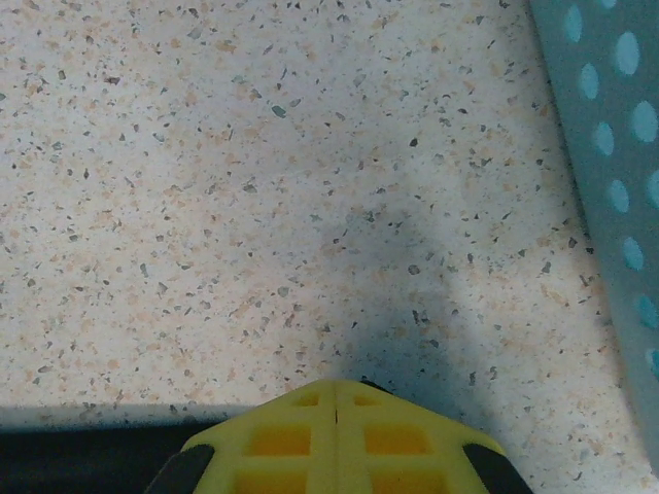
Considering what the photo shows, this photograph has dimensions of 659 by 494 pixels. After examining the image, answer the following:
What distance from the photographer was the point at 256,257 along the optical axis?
131mm

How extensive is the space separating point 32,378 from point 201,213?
0.084 metres

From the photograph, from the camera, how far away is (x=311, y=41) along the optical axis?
0.127 metres

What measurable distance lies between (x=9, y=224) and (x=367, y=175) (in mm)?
123

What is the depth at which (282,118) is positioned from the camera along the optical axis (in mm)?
128

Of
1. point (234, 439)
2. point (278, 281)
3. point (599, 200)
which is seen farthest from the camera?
point (278, 281)

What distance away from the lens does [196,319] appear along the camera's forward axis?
0.133 m

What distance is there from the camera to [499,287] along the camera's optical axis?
0.411ft

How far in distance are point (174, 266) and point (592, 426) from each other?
0.469ft

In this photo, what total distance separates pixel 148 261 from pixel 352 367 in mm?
76

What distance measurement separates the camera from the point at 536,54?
122 millimetres

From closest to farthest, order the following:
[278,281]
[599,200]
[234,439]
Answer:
[234,439] < [599,200] < [278,281]

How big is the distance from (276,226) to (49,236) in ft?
0.258

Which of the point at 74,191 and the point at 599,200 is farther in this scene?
the point at 74,191

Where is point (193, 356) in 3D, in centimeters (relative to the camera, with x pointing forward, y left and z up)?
(13.4, 4.6, -3.5)

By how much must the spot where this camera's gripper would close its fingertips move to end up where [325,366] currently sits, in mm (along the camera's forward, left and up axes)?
(37, 3, -3)

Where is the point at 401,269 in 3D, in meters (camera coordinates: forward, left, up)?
(0.127, -0.022, -0.006)

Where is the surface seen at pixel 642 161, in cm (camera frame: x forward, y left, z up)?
(8.7, -6.8, 2.0)

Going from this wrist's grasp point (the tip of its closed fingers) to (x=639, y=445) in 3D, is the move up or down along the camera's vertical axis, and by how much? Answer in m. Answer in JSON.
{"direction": "down", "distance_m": 0.026}

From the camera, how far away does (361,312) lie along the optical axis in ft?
0.423

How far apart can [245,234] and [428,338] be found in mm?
67

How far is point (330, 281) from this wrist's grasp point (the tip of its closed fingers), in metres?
0.044

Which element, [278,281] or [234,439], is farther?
[278,281]

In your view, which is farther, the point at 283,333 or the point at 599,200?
the point at 283,333

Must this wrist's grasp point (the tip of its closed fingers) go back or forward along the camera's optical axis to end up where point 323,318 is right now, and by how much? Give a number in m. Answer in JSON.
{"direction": "forward", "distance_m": 0.037}

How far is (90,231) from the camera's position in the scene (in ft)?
0.442

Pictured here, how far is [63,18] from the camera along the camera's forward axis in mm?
133
